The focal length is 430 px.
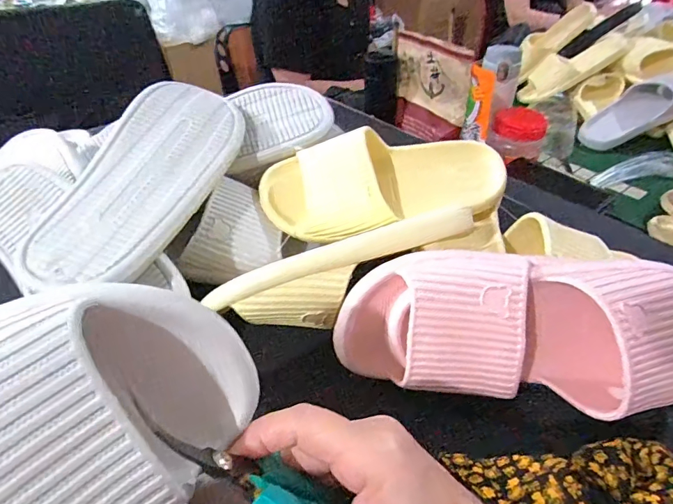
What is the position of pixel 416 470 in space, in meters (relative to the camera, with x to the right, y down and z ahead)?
(0.034, 0.094, 0.185)

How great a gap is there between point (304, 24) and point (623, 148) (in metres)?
0.864

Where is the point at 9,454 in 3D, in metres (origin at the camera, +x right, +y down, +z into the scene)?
(-0.107, 0.066, 0.140)

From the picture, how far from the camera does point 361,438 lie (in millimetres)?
192

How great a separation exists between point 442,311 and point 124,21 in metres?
1.159

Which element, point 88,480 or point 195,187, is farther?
point 195,187

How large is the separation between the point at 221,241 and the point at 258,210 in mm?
54

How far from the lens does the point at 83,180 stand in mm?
387

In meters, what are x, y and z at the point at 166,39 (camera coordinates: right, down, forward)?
(-0.904, -1.129, 2.278)

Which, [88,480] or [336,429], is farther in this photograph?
[336,429]

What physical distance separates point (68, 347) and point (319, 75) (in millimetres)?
1225

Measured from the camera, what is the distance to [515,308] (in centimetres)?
30.6

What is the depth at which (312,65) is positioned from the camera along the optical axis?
1.239 meters

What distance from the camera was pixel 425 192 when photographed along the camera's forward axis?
46.9 cm

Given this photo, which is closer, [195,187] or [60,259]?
[60,259]

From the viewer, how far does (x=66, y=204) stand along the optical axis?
1.190ft

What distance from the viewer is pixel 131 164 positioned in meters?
0.403

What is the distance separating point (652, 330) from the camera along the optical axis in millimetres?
297

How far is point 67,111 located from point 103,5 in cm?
27.1

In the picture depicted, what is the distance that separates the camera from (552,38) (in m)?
1.153

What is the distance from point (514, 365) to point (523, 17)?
6.647ft

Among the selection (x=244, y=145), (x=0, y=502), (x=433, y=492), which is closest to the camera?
(x=0, y=502)

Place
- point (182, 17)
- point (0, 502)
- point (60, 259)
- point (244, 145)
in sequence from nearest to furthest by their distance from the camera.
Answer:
point (0, 502) < point (60, 259) < point (244, 145) < point (182, 17)
